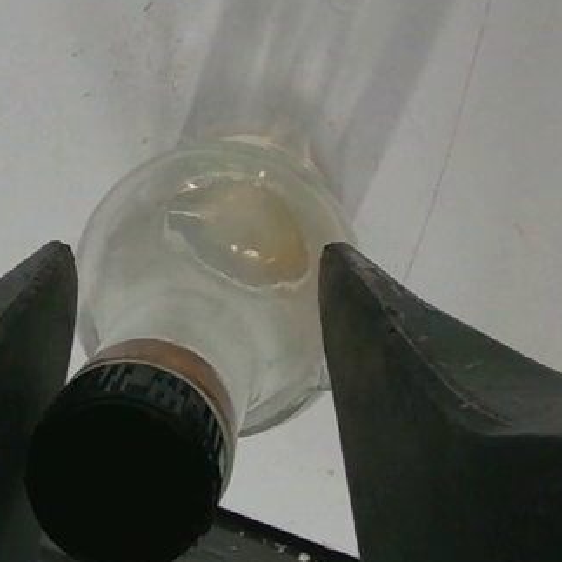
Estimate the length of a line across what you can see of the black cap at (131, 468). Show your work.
Physical size ≈ 2.7 cm
Endpoints: (33, 436), (218, 497)
Size in the image = √((218 - 33)² + (497 - 436)²) = 195 px
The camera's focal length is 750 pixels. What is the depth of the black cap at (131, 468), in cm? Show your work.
Distance from the camera = focal length · physical size / size in the image = 750 · 2.7 / 195 = 10.4 cm
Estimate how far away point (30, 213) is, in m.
0.367
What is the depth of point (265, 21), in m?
0.346
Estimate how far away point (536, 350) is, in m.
0.339
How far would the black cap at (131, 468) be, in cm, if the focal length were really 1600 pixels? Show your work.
Distance from the camera = focal length · physical size / size in the image = 1600 · 2.7 / 195 = 22.2 cm
